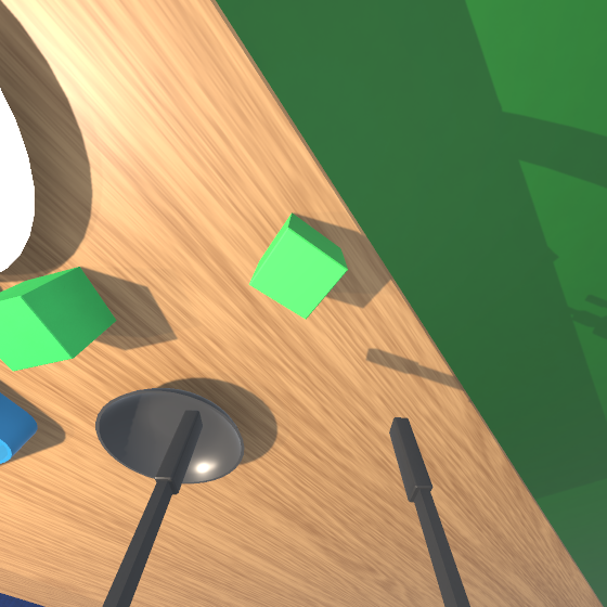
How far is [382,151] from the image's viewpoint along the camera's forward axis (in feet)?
2.280

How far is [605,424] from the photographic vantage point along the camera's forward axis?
1.167m

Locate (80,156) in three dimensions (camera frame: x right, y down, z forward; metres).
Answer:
(-0.140, -0.092, 0.174)

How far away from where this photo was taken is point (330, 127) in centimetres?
67.2

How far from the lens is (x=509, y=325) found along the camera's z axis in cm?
93.8

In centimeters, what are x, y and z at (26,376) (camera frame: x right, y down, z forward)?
(-26.5, 7.0, 26.5)

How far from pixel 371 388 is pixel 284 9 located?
76.5cm

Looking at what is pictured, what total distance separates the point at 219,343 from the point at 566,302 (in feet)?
3.706

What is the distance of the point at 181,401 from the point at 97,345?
91 mm

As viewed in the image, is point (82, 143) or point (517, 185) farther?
point (517, 185)

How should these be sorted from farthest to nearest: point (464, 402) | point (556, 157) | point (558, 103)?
1. point (556, 157)
2. point (558, 103)
3. point (464, 402)

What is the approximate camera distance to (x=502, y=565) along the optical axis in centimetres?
45.1

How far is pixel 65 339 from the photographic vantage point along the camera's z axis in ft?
0.612

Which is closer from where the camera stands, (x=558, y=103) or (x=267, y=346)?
(x=267, y=346)

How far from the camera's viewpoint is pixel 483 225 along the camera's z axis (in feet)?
2.558

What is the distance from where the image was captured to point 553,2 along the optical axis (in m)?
0.564

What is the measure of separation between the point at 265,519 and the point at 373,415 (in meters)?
0.251
